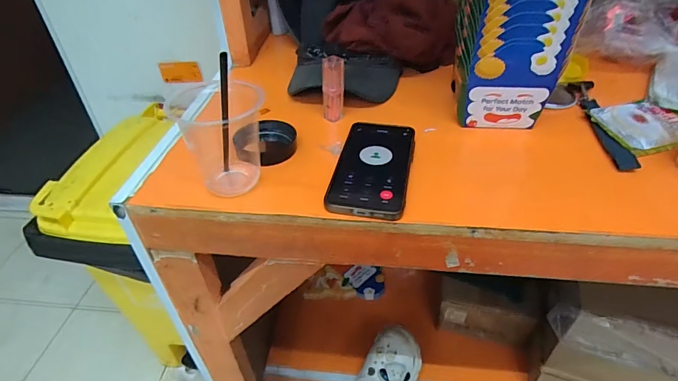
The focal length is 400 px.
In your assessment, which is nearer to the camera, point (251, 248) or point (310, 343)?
point (251, 248)

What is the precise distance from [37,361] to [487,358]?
1.285m

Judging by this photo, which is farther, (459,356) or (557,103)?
(459,356)

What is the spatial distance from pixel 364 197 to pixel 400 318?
0.757 meters

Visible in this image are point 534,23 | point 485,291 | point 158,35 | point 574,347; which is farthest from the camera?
point 158,35

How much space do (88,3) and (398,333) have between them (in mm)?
1129

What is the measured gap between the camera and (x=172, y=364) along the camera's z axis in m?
1.110

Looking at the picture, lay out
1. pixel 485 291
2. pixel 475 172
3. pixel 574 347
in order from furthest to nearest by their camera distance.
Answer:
1. pixel 485 291
2. pixel 574 347
3. pixel 475 172

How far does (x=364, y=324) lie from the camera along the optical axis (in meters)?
1.056

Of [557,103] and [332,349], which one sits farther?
[332,349]

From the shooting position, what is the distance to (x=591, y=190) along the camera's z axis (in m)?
0.461

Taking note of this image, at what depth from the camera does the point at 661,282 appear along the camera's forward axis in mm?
396

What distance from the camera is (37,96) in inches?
67.40

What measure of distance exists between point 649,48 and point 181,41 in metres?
1.068

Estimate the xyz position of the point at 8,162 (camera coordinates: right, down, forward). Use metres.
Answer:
(-1.391, -0.116, 1.673)

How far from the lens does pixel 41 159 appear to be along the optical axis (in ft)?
5.819

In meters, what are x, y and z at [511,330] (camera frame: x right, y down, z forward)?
(0.421, 0.343, 0.972)

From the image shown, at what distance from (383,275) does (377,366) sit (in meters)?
0.310

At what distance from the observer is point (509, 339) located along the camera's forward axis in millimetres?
976

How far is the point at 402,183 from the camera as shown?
410 mm

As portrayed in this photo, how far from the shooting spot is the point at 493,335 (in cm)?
99.1

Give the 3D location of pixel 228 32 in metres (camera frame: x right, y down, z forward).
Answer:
(-0.173, -0.248, 0.627)

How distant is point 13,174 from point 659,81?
7.057 feet
